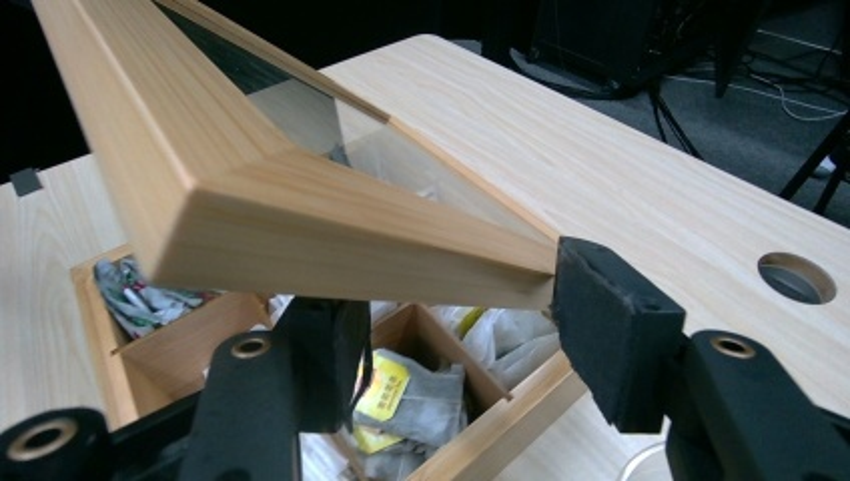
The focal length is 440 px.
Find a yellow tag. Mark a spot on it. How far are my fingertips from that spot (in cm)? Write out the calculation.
Where the fingertips would meet: at (458, 265), depth ≈ 11.2 cm
Yellow tag: at (379, 401), depth ≈ 21.2 cm
Forward = object depth - fingertip depth = 21.2 - 11.2 = 10.0 cm
Right of the fingertips ≈ -3.0 cm
Down from the fingertips ≈ 7.2 cm
Distance = sqrt(forward^2 + right^2 + down^2) = sqrt(10.0^2 + (-3.0)^2 + 7.2^2) = 12.7 cm
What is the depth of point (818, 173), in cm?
131.9
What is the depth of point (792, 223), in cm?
36.5
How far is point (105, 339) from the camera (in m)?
0.224
